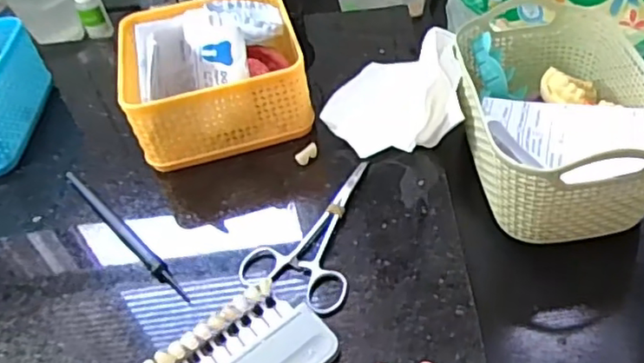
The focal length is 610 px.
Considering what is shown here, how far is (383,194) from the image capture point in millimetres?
424

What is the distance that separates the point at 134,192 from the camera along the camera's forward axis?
456 mm

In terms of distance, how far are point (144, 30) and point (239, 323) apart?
20.5cm

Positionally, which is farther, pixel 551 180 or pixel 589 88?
pixel 589 88

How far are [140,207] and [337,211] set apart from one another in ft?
0.467

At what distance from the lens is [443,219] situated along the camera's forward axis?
15.70 inches

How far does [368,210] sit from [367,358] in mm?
107

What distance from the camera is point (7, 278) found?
1.356 ft

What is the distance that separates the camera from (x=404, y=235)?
396mm

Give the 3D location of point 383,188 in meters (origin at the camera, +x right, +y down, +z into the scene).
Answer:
(0.044, 0.004, 0.428)

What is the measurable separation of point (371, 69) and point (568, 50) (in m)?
0.156

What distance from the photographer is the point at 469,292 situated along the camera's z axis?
0.358 meters

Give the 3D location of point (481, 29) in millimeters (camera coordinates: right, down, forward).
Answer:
(120, -113, 445)

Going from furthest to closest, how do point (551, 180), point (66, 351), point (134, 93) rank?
point (134, 93)
point (66, 351)
point (551, 180)

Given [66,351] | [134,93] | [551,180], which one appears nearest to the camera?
[551,180]

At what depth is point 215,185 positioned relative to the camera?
461mm

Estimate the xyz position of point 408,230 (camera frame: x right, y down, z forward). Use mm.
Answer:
(57, 31, 398)

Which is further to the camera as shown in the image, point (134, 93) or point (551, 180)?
point (134, 93)

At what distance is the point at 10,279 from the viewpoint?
16.21 inches

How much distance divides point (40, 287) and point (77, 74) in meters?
0.349

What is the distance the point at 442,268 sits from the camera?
37.3 centimetres

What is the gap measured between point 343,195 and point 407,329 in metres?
0.107

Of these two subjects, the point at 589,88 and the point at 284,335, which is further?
the point at 589,88
